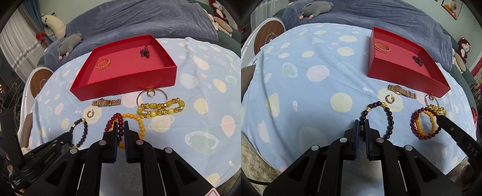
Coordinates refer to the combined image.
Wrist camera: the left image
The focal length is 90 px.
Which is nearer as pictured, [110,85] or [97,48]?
[110,85]

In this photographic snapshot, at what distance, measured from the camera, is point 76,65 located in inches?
16.85

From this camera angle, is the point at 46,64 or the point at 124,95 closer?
the point at 124,95

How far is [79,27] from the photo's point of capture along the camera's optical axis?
104.1cm

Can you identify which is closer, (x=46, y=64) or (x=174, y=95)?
(x=174, y=95)

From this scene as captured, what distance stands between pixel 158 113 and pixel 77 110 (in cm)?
19.4

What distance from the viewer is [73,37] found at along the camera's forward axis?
938 millimetres

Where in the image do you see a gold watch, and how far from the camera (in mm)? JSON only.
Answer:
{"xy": [107, 102], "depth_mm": 203}

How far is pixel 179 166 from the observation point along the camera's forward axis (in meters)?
0.045

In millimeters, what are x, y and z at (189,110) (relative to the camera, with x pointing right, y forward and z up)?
(122, 135, -17)

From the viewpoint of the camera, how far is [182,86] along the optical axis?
168mm

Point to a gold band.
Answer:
[103,64]

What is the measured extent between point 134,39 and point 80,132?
357 mm

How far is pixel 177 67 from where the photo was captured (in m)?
0.205

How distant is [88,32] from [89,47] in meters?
0.535

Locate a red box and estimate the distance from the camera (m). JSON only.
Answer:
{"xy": [125, 89], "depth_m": 0.196}

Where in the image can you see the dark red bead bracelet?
[119,119]

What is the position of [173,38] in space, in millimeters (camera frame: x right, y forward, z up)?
(253, 323, 306)

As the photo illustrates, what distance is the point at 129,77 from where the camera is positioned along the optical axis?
169 millimetres

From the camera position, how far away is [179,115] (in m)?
0.138

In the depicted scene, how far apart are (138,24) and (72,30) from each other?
3.677ft

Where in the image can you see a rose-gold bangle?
(166, 95)

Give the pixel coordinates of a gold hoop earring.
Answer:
(90, 113)
